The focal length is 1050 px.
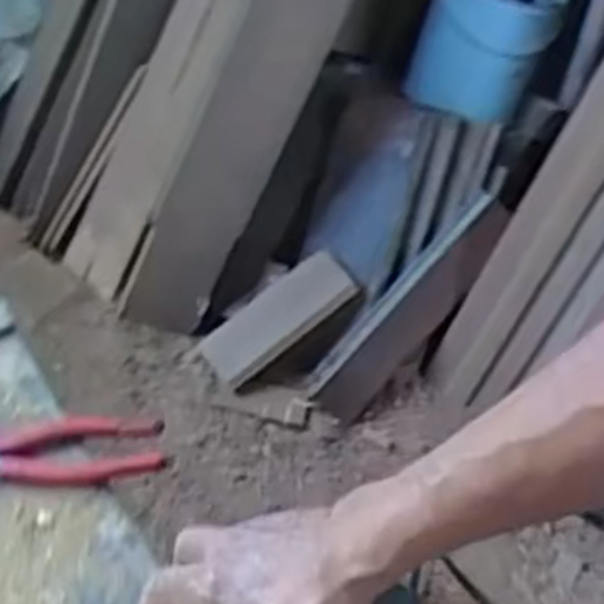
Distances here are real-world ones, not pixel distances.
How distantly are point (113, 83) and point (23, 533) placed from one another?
1087 millimetres

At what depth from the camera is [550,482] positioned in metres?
0.501

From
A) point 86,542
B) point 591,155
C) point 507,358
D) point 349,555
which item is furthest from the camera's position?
point 507,358

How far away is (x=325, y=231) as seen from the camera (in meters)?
1.464

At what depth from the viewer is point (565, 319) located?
142.0 centimetres

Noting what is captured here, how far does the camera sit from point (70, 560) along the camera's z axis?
67.6 cm

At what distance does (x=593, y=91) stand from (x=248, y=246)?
0.487 meters

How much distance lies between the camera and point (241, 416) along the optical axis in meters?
1.412

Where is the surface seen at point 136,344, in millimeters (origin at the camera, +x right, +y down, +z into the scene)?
(-230, 58, 1447)

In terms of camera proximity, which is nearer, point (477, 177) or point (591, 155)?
point (591, 155)

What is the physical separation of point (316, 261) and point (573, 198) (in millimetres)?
347

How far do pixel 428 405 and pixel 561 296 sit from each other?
23.4cm

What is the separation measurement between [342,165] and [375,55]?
21.4cm

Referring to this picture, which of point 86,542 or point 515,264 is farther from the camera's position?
point 515,264

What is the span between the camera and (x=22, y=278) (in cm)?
142.8

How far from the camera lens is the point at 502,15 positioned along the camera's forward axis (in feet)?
4.870

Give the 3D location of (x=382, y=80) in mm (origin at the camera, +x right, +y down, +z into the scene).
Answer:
(117, -329, 1577)

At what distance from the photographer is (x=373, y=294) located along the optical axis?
144.9 centimetres

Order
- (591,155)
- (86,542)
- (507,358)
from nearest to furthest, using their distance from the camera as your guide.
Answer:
1. (86,542)
2. (591,155)
3. (507,358)

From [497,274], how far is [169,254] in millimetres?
527

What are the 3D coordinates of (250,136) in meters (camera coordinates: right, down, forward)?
(-0.081, -0.255, 1.618)

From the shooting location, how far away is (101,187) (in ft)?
4.982

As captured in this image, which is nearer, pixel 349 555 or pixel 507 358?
pixel 349 555
